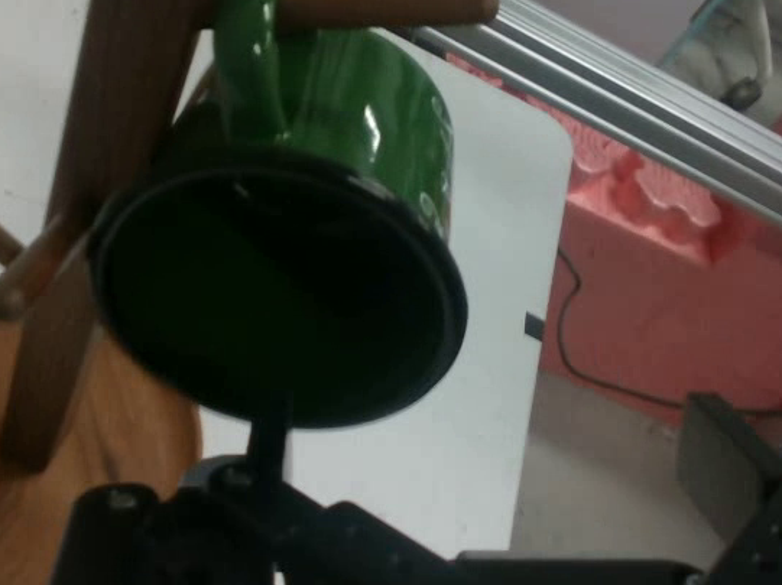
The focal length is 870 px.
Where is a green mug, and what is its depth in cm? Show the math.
Pixel: (276, 270)
Edge pixels: (213, 408), (402, 50)
Apparent size = sqrt((402 - 213)**2 + (408 - 50)**2) = 405 px
True size ~ 10.5 cm
Depth = focal length * true size / apparent size = 870 * 10.5 / 405 = 22.6 cm
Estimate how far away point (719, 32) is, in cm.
220.6
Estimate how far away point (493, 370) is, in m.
0.517
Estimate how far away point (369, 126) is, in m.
0.192
